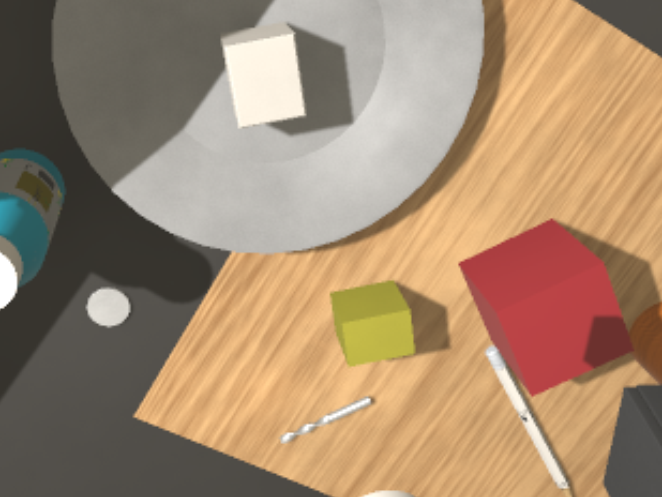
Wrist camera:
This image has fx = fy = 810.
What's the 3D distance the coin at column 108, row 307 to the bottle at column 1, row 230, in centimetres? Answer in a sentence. The straight-line distance between the coin at column 108, row 307 and the bottle at column 1, row 230 is 12.3 cm.
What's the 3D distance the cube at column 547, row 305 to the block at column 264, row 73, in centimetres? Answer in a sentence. The straight-line distance between the cube at column 547, row 305 and the block at column 264, row 73 is 18.1 cm.
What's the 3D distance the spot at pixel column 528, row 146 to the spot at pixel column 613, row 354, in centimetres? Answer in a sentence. The straight-line distance between the spot at pixel column 528, row 146 and the spot at pixel column 613, row 354 is 11.5 cm.
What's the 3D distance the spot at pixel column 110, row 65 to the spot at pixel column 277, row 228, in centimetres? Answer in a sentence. The straight-line distance between the spot at pixel column 110, row 65 and the spot at pixel column 277, row 228 is 11.6 cm.
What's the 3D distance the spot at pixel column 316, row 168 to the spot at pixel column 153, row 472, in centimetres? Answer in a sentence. The straight-line distance between the spot at pixel column 316, row 168 and the spot at pixel column 153, row 472 is 21.4 cm.
